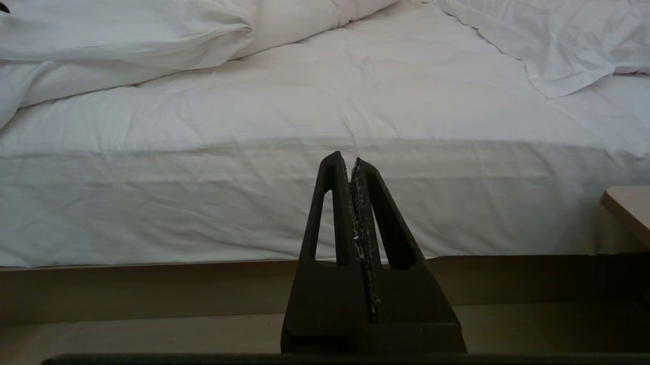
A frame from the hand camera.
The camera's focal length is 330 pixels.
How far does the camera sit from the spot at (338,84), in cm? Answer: Maybe 56.3 centimeters.
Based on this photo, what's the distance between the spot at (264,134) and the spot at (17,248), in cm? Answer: Straight line: 46.7 centimeters.
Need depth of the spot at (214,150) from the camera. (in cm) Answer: Depth: 47.7 centimeters.
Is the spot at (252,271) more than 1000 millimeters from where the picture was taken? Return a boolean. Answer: false
